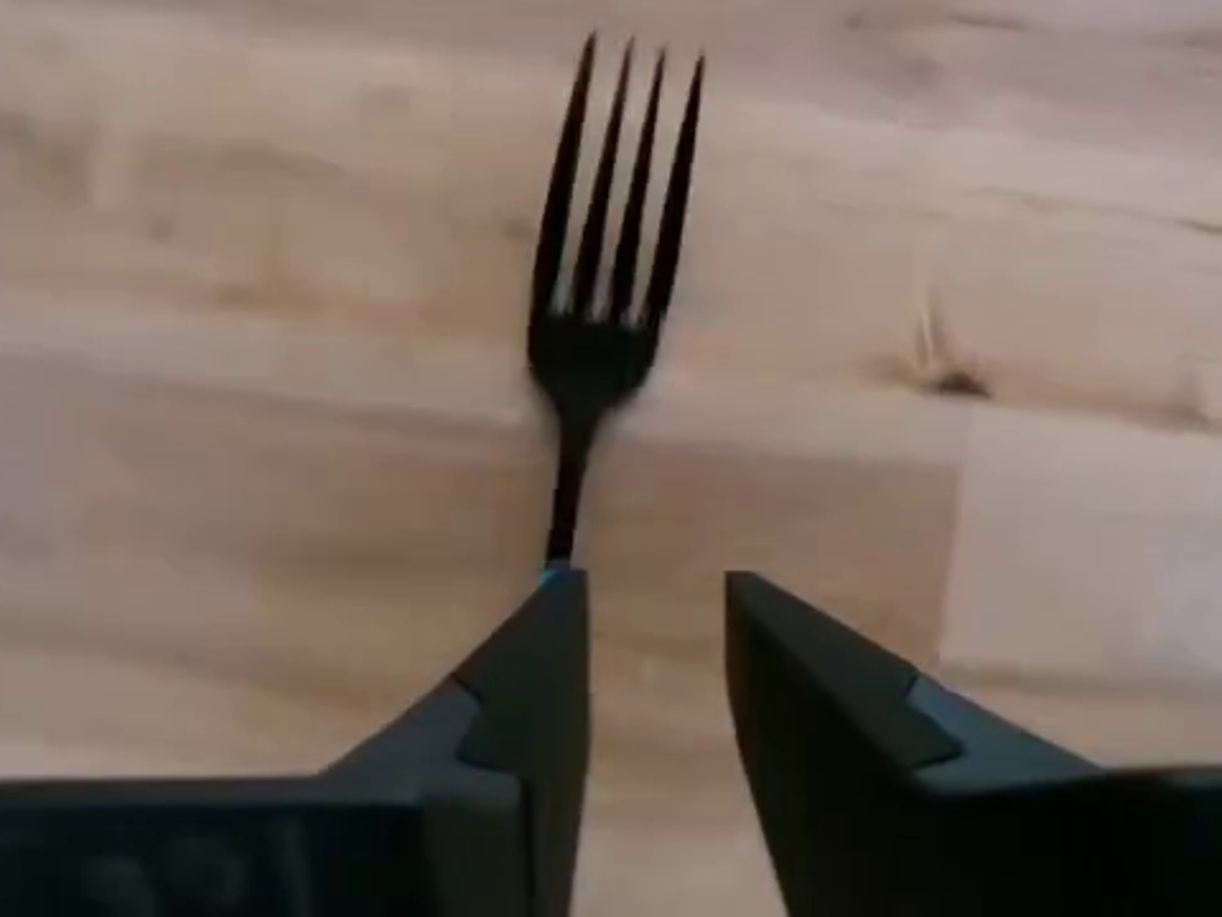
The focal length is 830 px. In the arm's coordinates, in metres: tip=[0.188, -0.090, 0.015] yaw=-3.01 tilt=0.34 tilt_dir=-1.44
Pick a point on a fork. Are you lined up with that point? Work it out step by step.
Fork: pixel (591, 340)
Spot straight below the gripper: (651, 566)
Offset right in the picture ≈ -0.010 m
Offset up in the picture ≈ 0.037 m
Picture right, in the arm's axes = (cos(yaw), sin(yaw)) = (cos(-3.01), sin(-3.01)) = (-0.991, -0.131)
Picture up, in the arm's axes = (-sin(yaw), cos(yaw)) = (0.131, -0.991)
Move = offset right · picture right + offset up · picture up = -0.010 · (-0.991, -0.131) + 0.037 · (0.131, -0.991) = (0.015, -0.035) m
Target = tip + move = (0.188, -0.090) + (0.015, -0.035) = (0.203, -0.125) m
Distance to move = √(0.015² + (-0.035)²) = 0.038 m
Lined up (within 0.02 m)? 0.038 ≥ 0.02, so no
